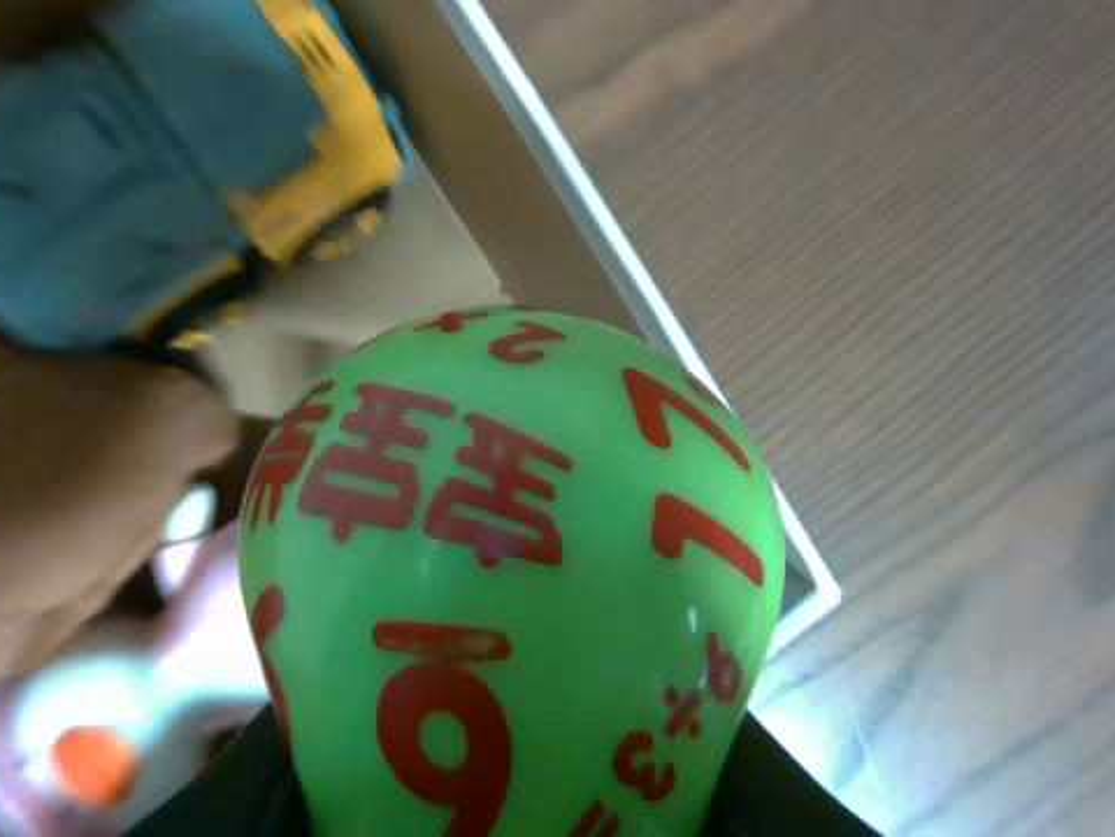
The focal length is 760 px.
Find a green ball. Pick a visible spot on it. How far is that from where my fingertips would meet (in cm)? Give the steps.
Where the fingertips would meet: pixel (485, 686), depth ≈ 9.5 cm
Green ball: pixel (512, 526), depth ≈ 6.0 cm
Forward = object depth - fingertip depth = 6.0 - 9.5 = -3.5 cm
Right of the fingertips ≈ 0.2 cm
Down from the fingertips ≈ -2.5 cm
Distance = sqrt(forward^2 + right^2 + down^2) = sqrt((-3.5)^2 + 0.2^2 + (-2.5)^2) = 4.3 cm
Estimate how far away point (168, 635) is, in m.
0.174
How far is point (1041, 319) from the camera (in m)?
0.253
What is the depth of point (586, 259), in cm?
14.3
